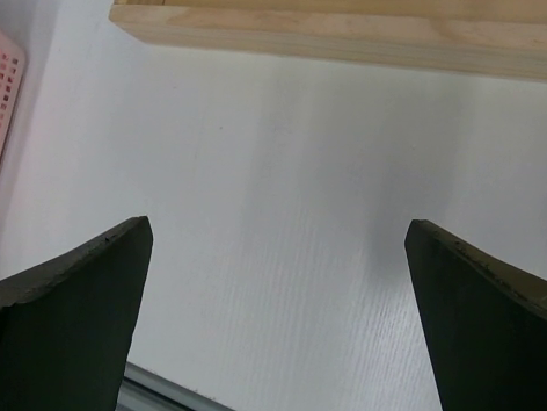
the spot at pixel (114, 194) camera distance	0.46 meters
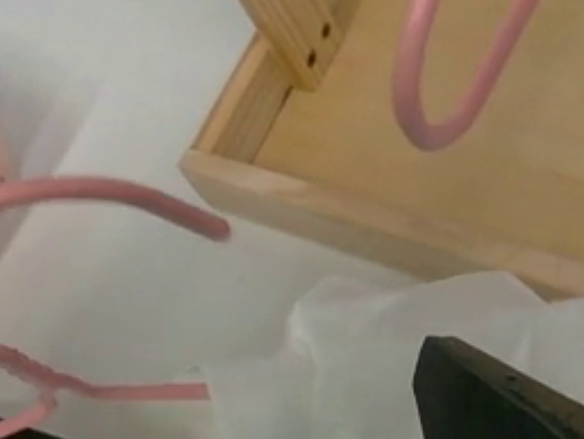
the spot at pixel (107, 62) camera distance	0.67 meters
